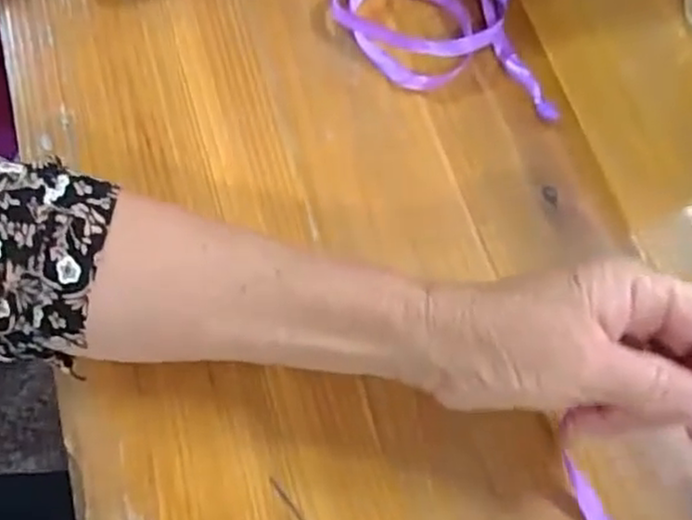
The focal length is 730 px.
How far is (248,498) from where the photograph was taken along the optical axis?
32.5 cm

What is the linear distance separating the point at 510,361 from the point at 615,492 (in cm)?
10.9

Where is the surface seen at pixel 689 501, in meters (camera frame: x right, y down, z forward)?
(0.151, 0.109, 0.345)

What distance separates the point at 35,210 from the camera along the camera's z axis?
0.29 meters

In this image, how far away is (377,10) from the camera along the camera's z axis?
0.45 metres

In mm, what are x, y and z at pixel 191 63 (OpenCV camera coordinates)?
(-90, -111, 409)

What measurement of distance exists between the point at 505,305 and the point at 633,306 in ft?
0.15

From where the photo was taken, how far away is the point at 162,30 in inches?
16.29

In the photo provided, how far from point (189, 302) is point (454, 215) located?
0.525 feet

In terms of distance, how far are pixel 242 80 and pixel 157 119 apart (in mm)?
54

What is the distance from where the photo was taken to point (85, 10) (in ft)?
1.37

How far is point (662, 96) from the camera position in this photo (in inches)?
18.35

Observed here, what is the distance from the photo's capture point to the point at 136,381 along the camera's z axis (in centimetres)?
33.1

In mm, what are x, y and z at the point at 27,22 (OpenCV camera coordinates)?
(-188, -138, 410)

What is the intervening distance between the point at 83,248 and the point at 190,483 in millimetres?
118

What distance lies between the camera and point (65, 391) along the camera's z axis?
0.32m

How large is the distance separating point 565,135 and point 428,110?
77mm

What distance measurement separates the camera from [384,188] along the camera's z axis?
400 millimetres
